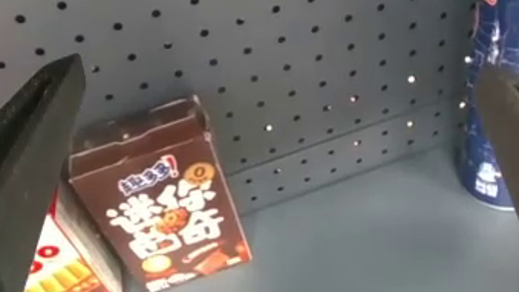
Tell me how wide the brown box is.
~9.2 cm.
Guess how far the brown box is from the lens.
~34.8 cm.
